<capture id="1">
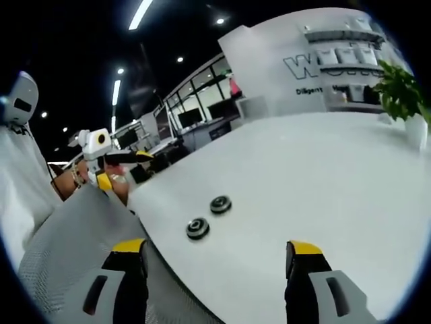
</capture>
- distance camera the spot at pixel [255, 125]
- about 97.8 cm
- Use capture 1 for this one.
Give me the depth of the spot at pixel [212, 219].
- about 26.7 cm
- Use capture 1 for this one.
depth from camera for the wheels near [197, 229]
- about 22.6 cm
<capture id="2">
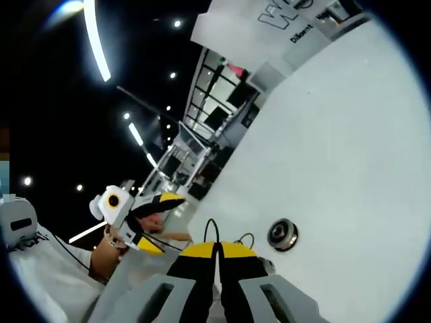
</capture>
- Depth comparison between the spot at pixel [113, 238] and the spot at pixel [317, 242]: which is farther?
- the spot at pixel [113, 238]
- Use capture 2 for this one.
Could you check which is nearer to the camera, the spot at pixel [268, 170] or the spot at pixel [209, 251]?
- the spot at pixel [209, 251]
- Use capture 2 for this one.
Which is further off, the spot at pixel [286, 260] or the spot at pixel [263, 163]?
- the spot at pixel [263, 163]
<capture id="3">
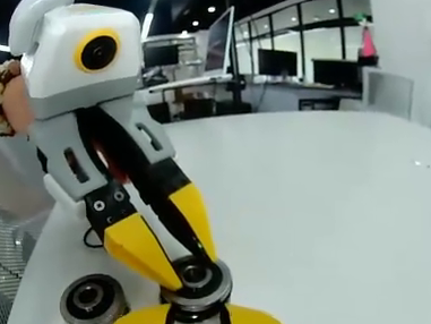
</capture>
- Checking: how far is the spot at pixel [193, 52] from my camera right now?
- about 485.3 cm
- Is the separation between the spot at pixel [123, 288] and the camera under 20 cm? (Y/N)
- Y
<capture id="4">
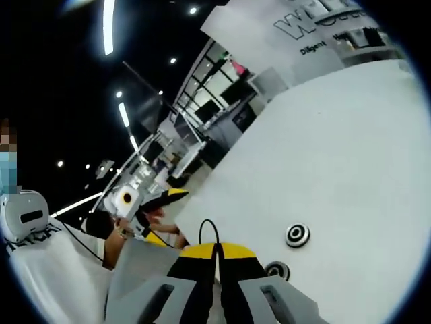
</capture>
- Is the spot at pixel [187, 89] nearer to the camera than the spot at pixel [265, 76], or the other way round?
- the spot at pixel [265, 76]
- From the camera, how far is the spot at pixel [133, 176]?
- about 474.1 cm
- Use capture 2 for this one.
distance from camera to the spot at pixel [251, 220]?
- about 26.5 cm
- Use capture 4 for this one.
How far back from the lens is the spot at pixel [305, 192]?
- about 24.6 cm
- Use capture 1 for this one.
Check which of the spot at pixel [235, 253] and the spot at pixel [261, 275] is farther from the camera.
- the spot at pixel [235, 253]
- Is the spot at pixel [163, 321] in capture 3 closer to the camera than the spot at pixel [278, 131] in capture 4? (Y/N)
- Y
